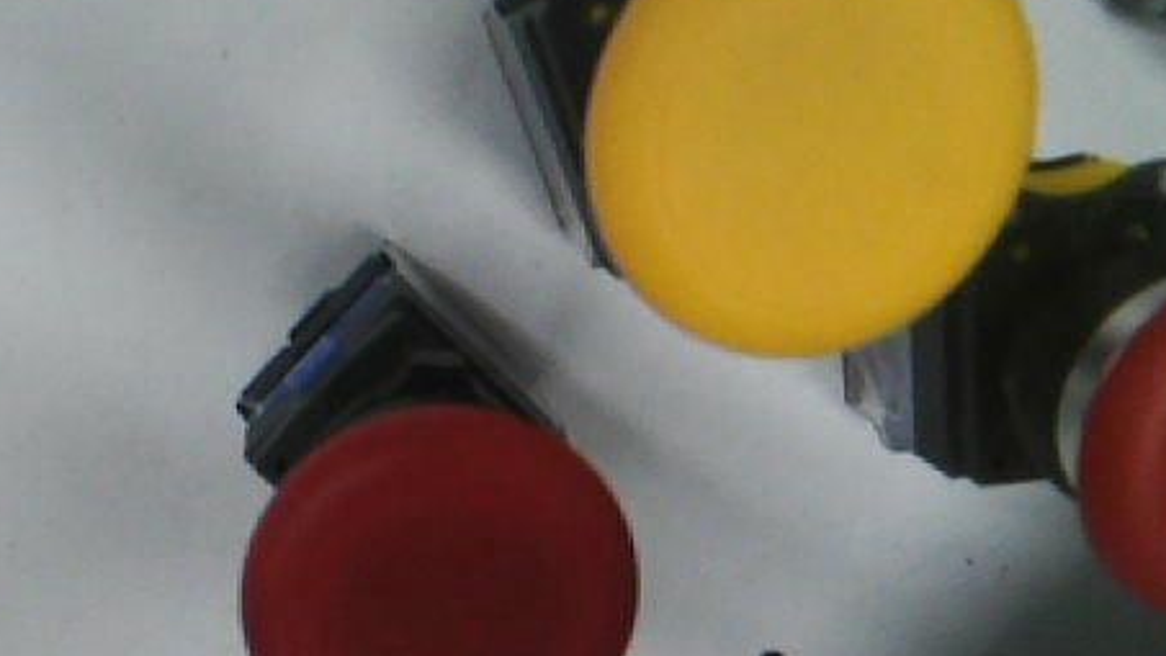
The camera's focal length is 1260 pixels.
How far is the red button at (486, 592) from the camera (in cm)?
12.2
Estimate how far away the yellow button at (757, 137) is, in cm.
10.8
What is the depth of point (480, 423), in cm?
11.6
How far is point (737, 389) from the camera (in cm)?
19.5
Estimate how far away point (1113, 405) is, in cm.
12.0
